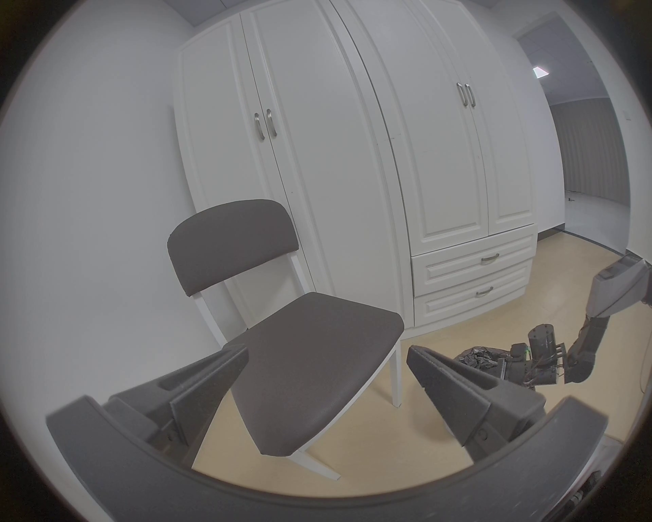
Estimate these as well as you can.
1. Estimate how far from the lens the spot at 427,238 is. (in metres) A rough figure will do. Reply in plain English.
The spot at 427,238 is at a depth of 0.62 m.
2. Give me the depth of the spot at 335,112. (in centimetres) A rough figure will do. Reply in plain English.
Relative to the camera, the spot at 335,112 sits at a depth of 49 cm.
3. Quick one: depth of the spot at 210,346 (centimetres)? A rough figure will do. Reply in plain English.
Relative to the camera, the spot at 210,346 sits at a depth of 75 cm.
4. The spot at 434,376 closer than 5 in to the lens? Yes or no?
Yes
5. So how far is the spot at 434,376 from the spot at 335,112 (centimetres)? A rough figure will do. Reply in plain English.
In the real scene, the spot at 434,376 and the spot at 335,112 are separated by 70 cm, point to point.
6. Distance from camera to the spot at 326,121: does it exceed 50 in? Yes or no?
No
